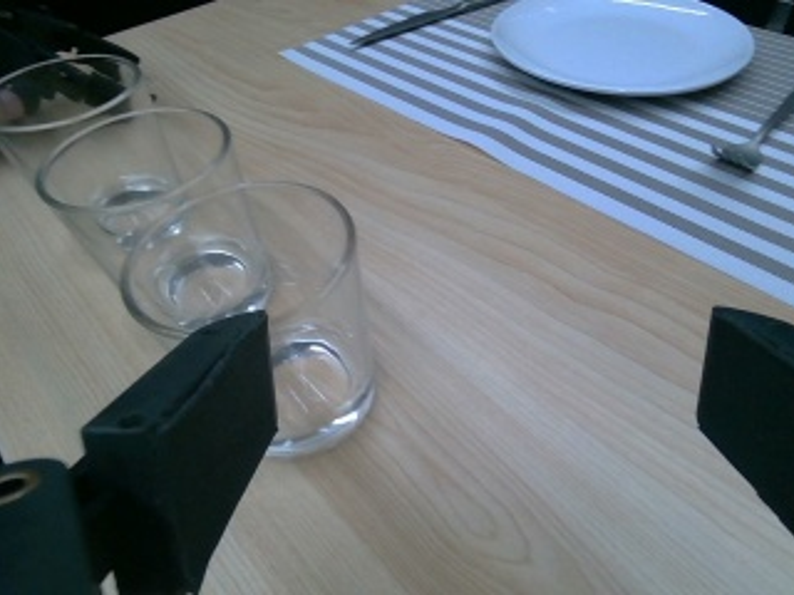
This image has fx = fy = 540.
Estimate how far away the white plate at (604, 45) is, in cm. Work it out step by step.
Real size ≈ 19.1 cm
Opposite edges: (497, 48), (753, 48)
Size in pixels = 753 − 497 = 256 px
Depth = focal length × real size ÷ size in pixels = 540 × 19.1 ÷ 256 = 40.3 cm
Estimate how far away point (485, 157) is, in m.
0.348
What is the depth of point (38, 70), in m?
0.281
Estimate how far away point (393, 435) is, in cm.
21.9
